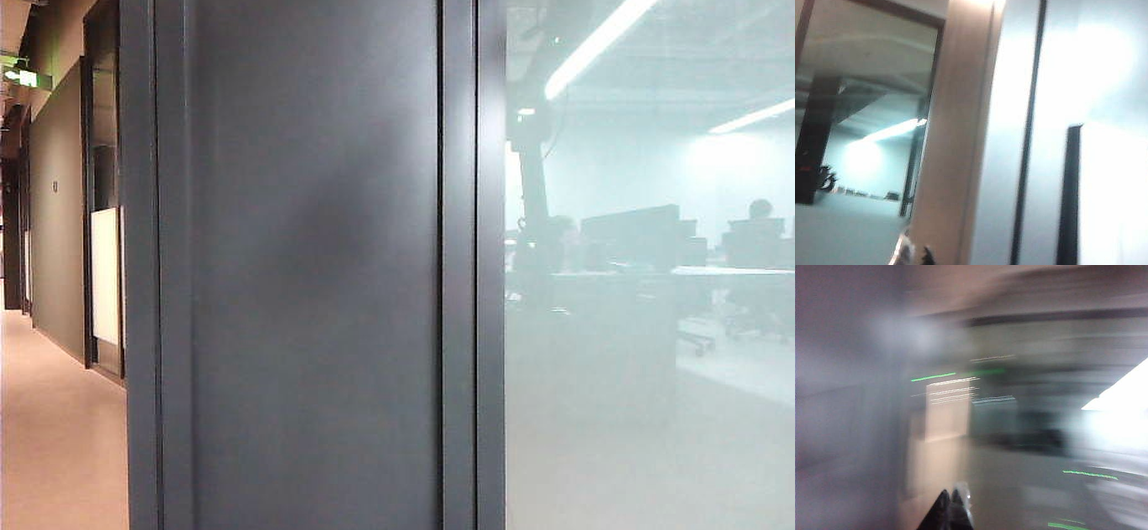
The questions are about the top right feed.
nearer the camera? the surface at (862, 66) or the surface at (1119, 52) surface at (1119, 52)
Please determine how far apart the plates located at (1117, 201) and the surface at (804, 263) are. In inches, please. Leave out the unit. 91.0
Which one is more distant from the lens: the plates located at (1117, 201) or the surface at (1012, 188)? plates located at (1117, 201)
Can you see whether the surface at (1059, 181) or the surface at (804, 263) is farther from the camera? surface at (804, 263)
